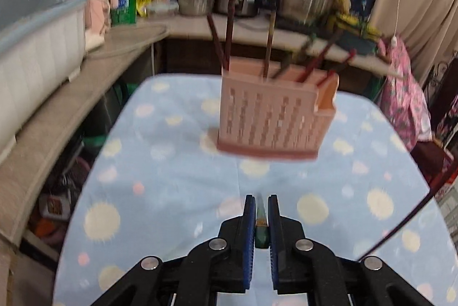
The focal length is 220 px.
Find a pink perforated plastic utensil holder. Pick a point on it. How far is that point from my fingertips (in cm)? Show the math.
Where the fingertips would meet: at (261, 201), depth ~ 13.1 cm
Pink perforated plastic utensil holder: at (281, 118), depth ~ 33.4 cm
Ahead = object depth - fingertip depth = 33.4 - 13.1 = 20.3 cm
Right of the fingertips ~ 3.1 cm
Down from the fingertips ~ -7.2 cm
Total distance = sqrt(ahead**2 + right**2 + down**2) = sqrt(20.3**2 + 3.1**2 + (-7.2)**2) = 21.8 cm
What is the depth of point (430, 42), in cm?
104.0
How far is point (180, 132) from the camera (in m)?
0.395
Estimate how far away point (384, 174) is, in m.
0.405
